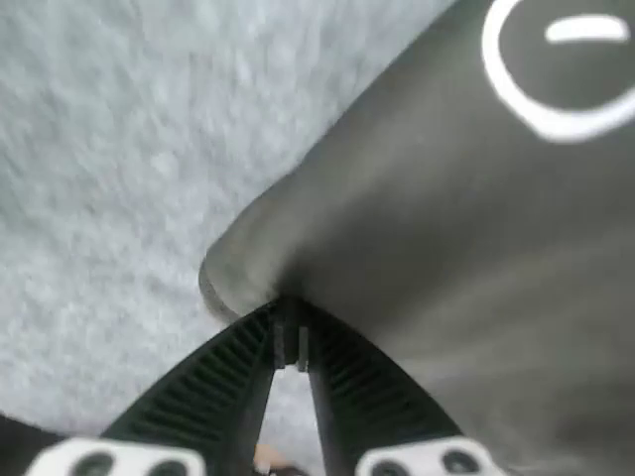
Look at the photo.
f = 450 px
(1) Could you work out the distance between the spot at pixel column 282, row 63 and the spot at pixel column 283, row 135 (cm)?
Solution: 1.8 cm
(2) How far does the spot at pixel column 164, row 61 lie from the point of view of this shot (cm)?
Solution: 10.6 cm
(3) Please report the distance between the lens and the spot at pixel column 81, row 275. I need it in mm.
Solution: 156 mm
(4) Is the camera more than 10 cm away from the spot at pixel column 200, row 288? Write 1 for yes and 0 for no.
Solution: 1
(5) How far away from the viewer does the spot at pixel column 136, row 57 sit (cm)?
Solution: 10.6 cm
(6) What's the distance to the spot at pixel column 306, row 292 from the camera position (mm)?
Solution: 138 mm
